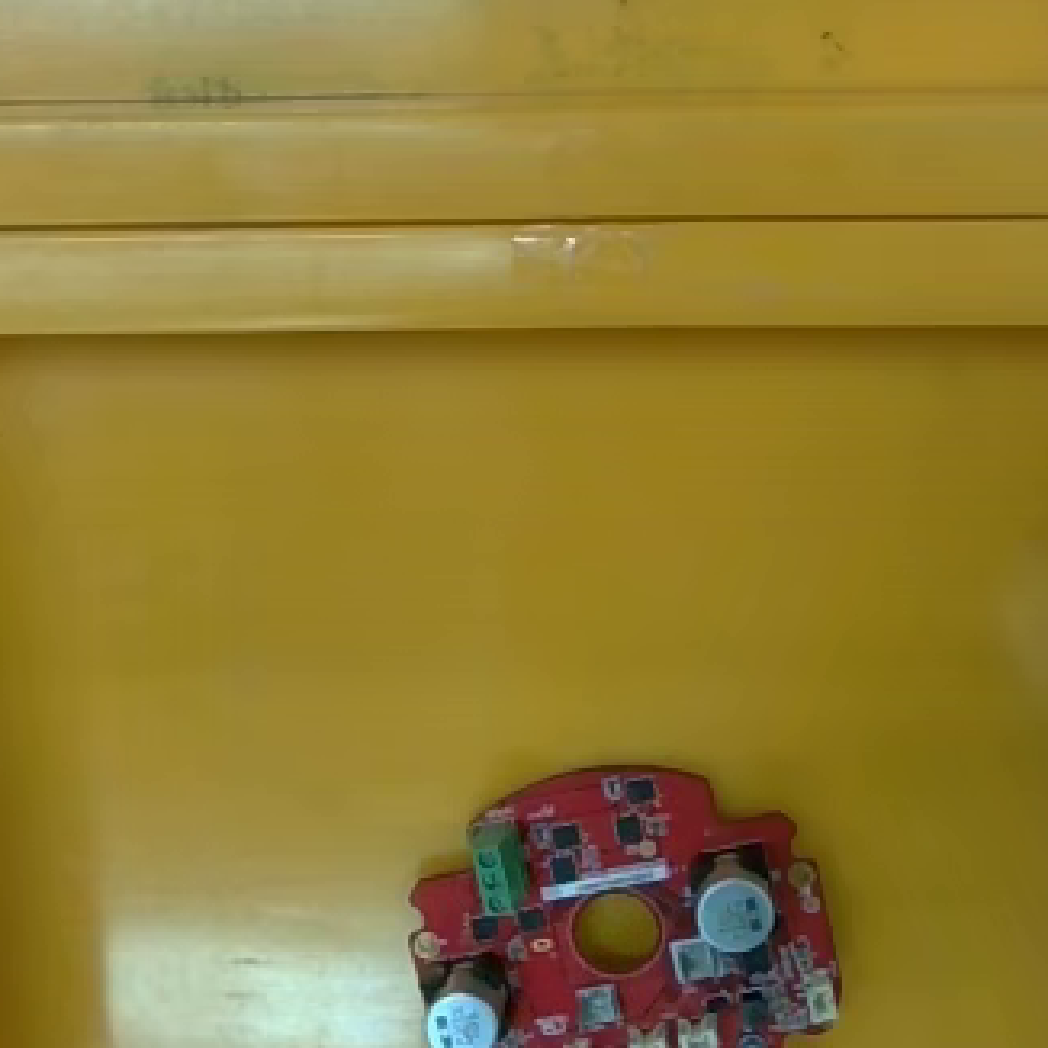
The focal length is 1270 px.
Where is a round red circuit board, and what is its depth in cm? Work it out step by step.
Location: (622, 956)
Endpoints: (429, 1006), (827, 918)
Size in pixels = sqrt((827 - 429)^2 + (1006 - 918)^2) = 408 px
Real size: about 8.7 cm
Depth = focal length * real size / size in pixels = 1270 * 8.7 / 408 = 27.1 cm
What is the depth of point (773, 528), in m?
0.26
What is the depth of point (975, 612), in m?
0.26
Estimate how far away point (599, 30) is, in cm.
23.4
